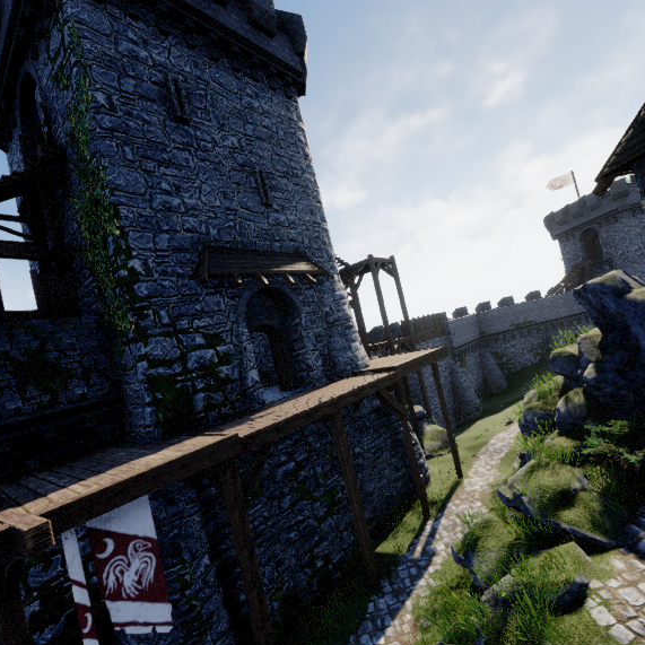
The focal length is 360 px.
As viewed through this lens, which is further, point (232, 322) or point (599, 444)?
point (232, 322)

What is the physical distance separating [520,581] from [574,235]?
5001cm

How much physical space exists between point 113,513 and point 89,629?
1643 millimetres

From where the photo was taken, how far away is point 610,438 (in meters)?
9.09

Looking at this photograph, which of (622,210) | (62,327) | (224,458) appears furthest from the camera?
(622,210)

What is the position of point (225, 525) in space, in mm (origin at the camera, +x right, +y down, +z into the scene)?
(-2671, 5603, 9708)

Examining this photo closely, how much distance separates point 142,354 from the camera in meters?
10.0

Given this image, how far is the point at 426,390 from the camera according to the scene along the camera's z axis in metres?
28.9

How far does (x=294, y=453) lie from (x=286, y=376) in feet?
11.3

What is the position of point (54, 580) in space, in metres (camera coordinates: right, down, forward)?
(-7.05, 6.79, 9.21)

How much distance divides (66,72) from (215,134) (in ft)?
14.8

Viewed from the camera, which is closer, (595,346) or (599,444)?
(599,444)

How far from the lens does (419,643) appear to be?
8.43 meters

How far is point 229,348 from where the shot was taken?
11.9 meters

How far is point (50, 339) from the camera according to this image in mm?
9996

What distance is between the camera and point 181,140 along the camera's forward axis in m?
12.3

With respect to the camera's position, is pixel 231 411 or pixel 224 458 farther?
pixel 231 411

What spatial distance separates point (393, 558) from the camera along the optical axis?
11.8m

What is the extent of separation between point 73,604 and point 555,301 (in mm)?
46159

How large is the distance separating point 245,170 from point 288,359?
764 cm

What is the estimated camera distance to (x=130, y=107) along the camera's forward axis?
36.6 ft

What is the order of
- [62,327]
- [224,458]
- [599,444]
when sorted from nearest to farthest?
[224,458] → [599,444] → [62,327]

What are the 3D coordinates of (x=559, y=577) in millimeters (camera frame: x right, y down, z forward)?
(4222, 4561, 6316)
